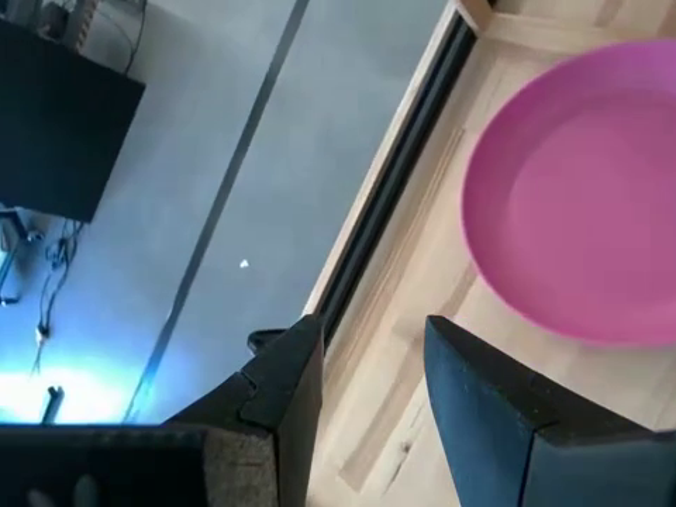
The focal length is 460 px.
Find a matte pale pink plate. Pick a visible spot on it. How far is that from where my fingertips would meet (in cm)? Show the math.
Where the fingertips would meet: at (380, 337), depth ≈ 11.0 cm
Matte pale pink plate: at (624, 185), depth ≈ 30.3 cm
Ahead = object depth - fingertip depth = 30.3 - 11.0 = 19.3 cm
Right of the fingertips ≈ 18.2 cm
Down from the fingertips ≈ -6.8 cm
Total distance = √(ahead² + right² + down²) = √(19.3² + 18.2² + (-6.8)²) = 27.4 cm
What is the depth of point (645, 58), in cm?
28.7
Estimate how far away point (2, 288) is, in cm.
319.7
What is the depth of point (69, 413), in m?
2.529
